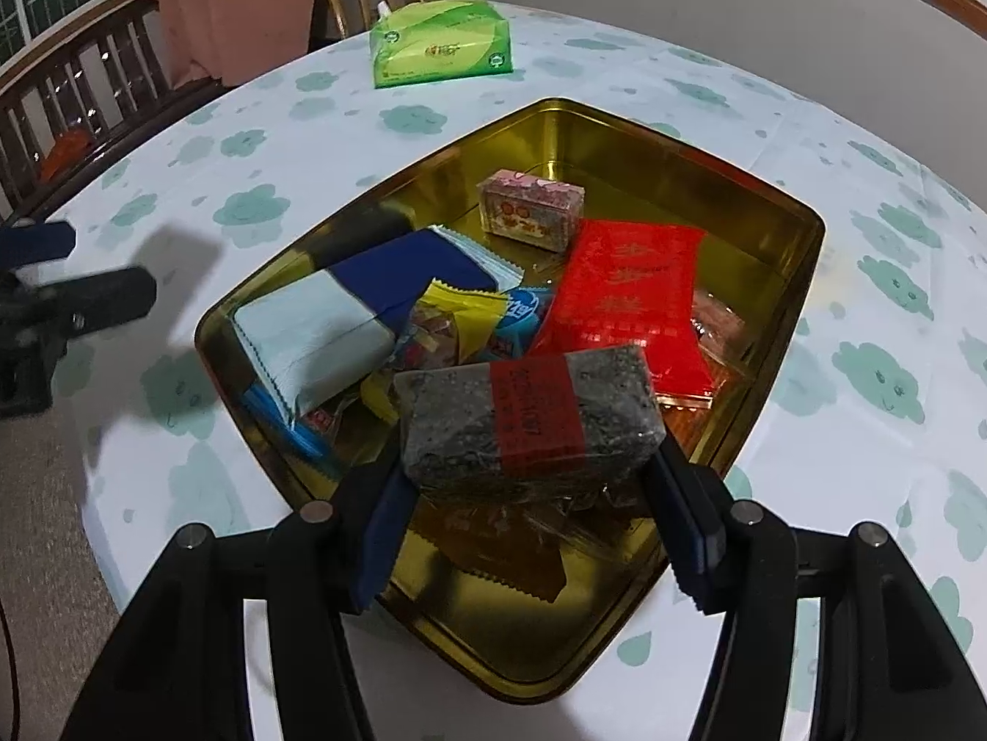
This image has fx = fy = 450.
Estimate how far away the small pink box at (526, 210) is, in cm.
23.2
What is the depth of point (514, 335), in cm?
16.2
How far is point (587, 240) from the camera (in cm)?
19.0
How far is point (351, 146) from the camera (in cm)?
31.1
